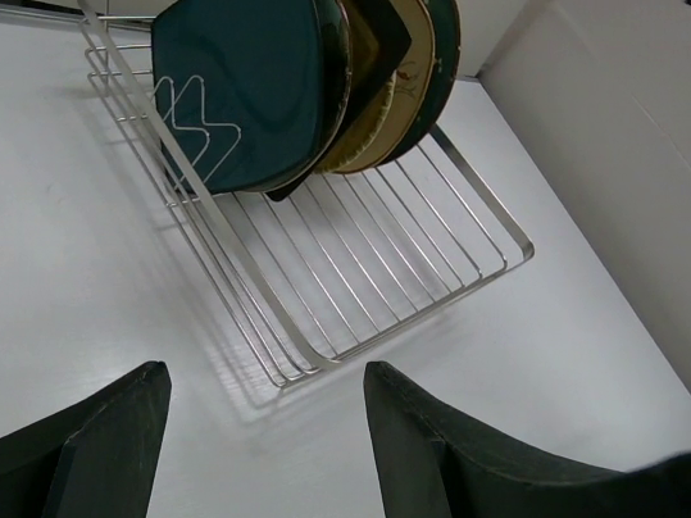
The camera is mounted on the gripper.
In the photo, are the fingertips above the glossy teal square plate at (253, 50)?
no
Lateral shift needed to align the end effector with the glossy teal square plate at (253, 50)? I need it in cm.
1.9 left
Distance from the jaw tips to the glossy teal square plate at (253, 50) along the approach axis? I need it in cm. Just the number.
35.0
